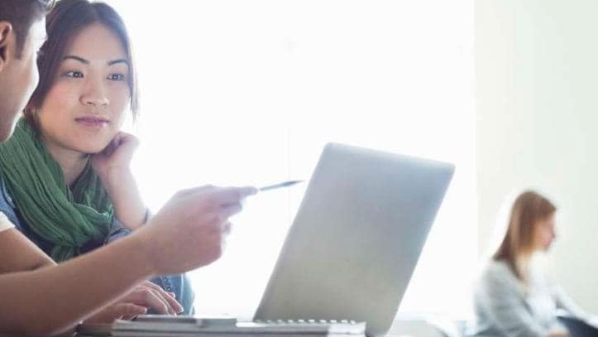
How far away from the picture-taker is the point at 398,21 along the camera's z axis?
646cm

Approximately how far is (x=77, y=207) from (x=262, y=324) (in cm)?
90

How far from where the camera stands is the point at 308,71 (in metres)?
6.44

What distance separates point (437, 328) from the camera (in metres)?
4.77

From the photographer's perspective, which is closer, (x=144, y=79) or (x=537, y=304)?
(x=537, y=304)

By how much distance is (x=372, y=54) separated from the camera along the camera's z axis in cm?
642

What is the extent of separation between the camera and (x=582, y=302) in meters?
6.54

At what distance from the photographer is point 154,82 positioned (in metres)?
6.31

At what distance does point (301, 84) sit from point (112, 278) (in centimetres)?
511

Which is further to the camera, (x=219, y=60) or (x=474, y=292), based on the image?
(x=219, y=60)

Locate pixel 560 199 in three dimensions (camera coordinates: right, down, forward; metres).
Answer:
(1.46, 0.17, 6.59)

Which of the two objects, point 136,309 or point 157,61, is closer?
point 136,309

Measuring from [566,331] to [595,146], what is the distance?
2078mm

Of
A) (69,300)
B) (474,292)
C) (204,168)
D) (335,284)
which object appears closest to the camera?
(69,300)

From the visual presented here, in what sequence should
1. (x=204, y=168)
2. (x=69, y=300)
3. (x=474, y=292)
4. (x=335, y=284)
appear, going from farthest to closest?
(x=204, y=168) → (x=474, y=292) → (x=335, y=284) → (x=69, y=300)

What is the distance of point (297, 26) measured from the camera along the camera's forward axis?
647 centimetres

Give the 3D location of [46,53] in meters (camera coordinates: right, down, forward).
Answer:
(-0.53, -0.24, 2.44)

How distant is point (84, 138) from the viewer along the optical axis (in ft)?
8.03

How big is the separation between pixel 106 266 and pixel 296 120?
507cm

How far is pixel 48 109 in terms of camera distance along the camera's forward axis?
2.45 meters

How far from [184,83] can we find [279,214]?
2.85 ft

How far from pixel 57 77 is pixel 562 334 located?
297cm

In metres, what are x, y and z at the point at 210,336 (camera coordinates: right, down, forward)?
(-0.11, 0.21, 1.46)
